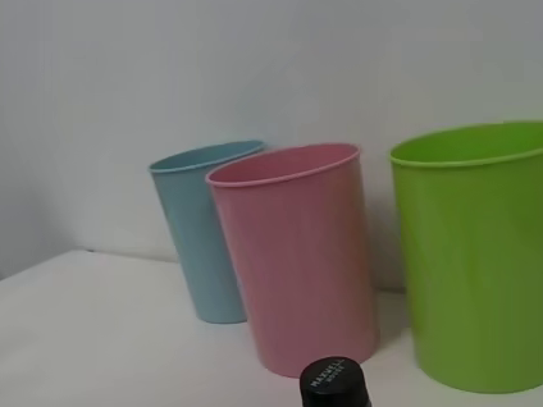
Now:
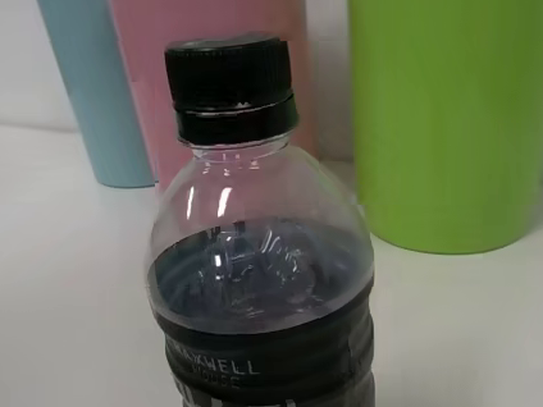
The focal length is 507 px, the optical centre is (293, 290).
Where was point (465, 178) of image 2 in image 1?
[500, 339]
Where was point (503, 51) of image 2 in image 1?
[519, 252]
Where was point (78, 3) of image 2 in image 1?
[189, 195]
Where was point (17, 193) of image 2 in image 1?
[135, 330]
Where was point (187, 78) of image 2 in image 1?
[314, 401]
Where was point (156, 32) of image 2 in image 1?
[256, 238]
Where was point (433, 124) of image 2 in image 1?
[470, 301]
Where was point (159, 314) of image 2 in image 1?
out of view
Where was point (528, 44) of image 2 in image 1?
[538, 245]
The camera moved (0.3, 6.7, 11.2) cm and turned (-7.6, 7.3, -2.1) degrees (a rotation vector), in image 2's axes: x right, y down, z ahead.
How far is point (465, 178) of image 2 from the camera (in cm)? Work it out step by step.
Same point in image 1: (500, 339)
Lens distortion: small
With the camera's turn undone = (500, 339) rotated by (7.6, -7.3, 2.1) degrees = (427, 277)
Disparity in y = 277 - 178 = 99 px
Pixels from centre = 277 - 290 = -13 px
Depth = (focal length * move down - pixels from centre * move ahead) / disparity = (507 * 6.7 - (-13) * 11.2) / 99 = (3396.9 - (-145.6)) / 99 = 3542.5 / 99 = 35.8 cm
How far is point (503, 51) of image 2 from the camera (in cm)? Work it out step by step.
Same point in image 1: (519, 252)
Lens distortion: small
With the camera's turn undone = (519, 252) rotated by (7.6, -7.3, 2.1) degrees = (451, 194)
Disparity in y = 194 - 51 = 143 px
Pixels from centre = 194 - 290 = -96 px
Depth = (focal length * move down - pixels from centre * move ahead) / disparity = (507 * 6.7 - (-96) * 11.2) / 143 = (3396.9 - (-1075.2)) / 143 = 4472.1 / 143 = 31.3 cm
